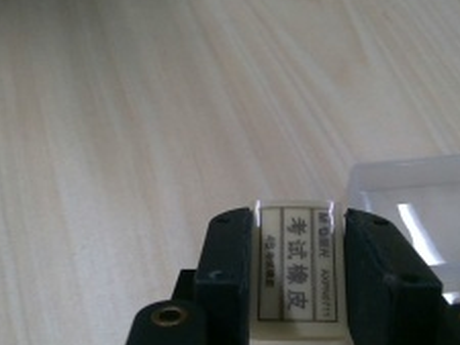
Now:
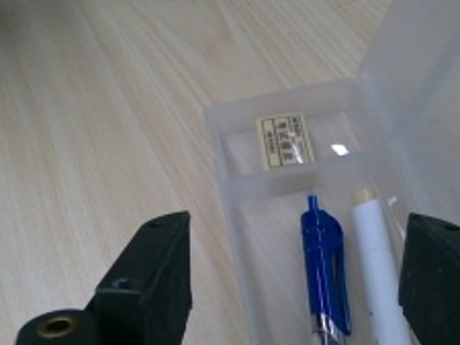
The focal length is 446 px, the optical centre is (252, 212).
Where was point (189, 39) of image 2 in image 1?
[314, 54]
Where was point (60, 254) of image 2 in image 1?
hidden
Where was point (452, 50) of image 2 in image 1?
out of view
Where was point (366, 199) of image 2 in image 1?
out of view
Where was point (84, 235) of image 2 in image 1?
hidden
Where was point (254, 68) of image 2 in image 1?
[394, 105]
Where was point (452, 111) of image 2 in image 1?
out of view
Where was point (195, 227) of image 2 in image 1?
hidden
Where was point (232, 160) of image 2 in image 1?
hidden
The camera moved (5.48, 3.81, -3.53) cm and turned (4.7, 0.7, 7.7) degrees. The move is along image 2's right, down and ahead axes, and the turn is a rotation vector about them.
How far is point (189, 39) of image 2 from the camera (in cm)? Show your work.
In image 1: (314, 54)
Lens distortion: small
Corrected for the turn = (314, 54) rotated by (-4.7, -0.7, -7.7) degrees = (288, 88)
Disparity in x = 288 - 189 = 99 px
Pixels from centre = 288 - 252 = 36 px
Depth = (focal length × move right - pixels from centre × move ahead) / disparity = (446 × 5.48 - 36 × (-3.53)) / 99 = (2444.08 - (-127.08)) / 99 = 2571.16 / 99 = 26.0 cm
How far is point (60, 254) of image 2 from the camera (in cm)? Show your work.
In image 1: hidden, so can't triangulate
Depth ≈ 19.0 cm
